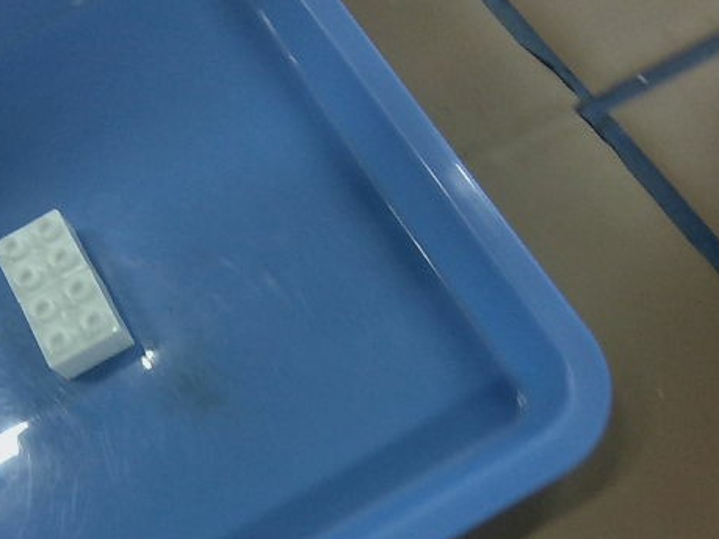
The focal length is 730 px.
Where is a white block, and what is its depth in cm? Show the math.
Position in the image: (80, 331)
Edges: (23, 227), (96, 364)
Size in pixels = sqrt((96 - 23)**2 + (364 - 227)**2) = 155 px
Physical size ~ 6.7 cm
Depth = focal length * physical size / size in pixels = 730 * 6.7 / 155 = 31.6 cm
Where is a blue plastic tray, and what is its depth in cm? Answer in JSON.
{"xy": [359, 373], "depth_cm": 29.3}
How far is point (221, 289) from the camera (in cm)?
31.2
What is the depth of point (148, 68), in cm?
35.2
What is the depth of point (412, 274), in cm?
30.3
